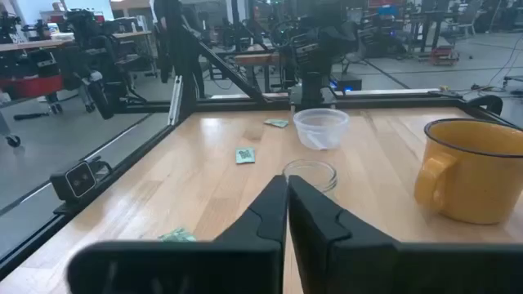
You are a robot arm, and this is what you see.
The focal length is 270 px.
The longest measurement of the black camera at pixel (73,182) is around ninety-two millimetres.
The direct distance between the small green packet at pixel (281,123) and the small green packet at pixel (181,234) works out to three hundred eighty-one millimetres.
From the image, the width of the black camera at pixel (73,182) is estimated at forty-seven millimetres.
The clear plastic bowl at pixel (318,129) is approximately eighty-nine millimetres in width.
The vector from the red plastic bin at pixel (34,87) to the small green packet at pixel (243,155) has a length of three thousand nine hundred fifty millimetres.
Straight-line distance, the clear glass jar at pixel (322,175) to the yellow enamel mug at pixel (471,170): one hundred sixty millimetres.
